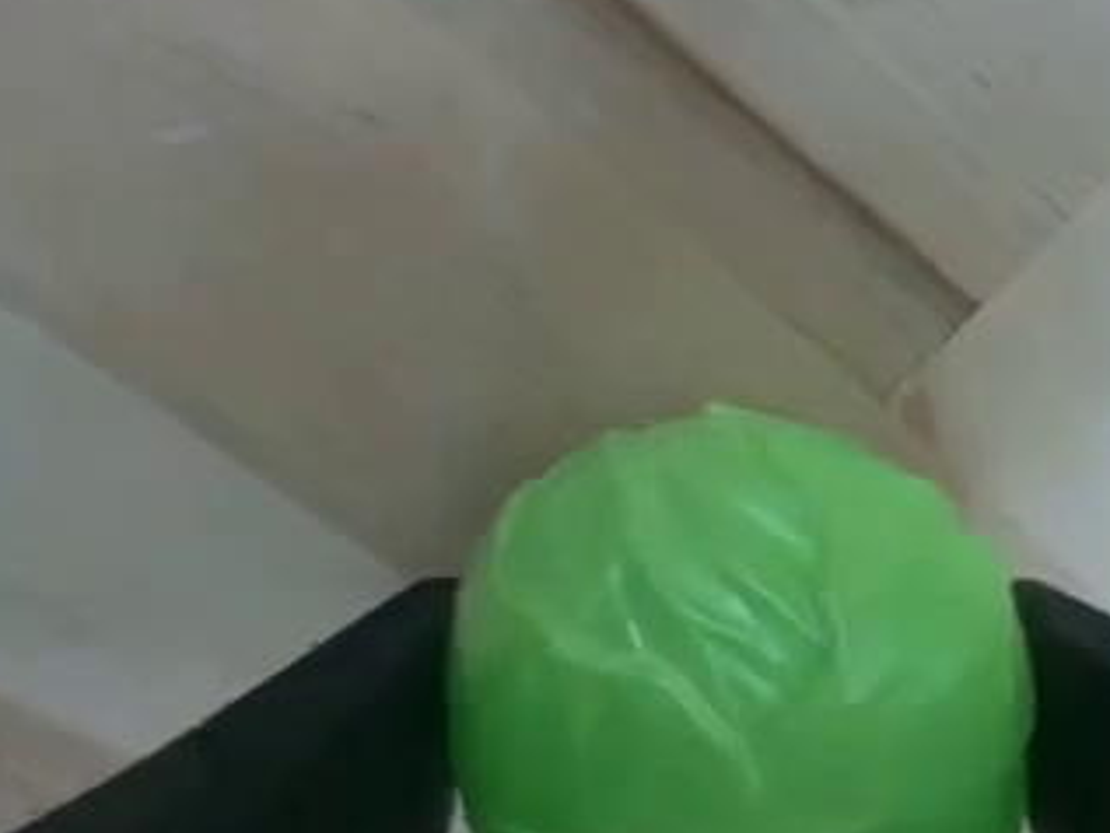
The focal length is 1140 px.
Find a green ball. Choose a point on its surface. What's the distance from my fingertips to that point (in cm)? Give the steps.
Where the fingertips would meet: pixel (762, 635), depth ≈ 10.9 cm
Green ball: pixel (733, 698), depth ≈ 7.9 cm
Forward = object depth - fingertip depth = 7.9 - 10.9 = -3.0 cm
Right of the fingertips ≈ -0.5 cm
Down from the fingertips ≈ -0.1 cm
Straight-line distance = √(forward² + right² + down²) = √((-3.0)² + (-0.5)² + (-0.1)²) = 3.0 cm
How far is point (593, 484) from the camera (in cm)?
8.8
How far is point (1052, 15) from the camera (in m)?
0.098
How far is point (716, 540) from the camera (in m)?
0.082
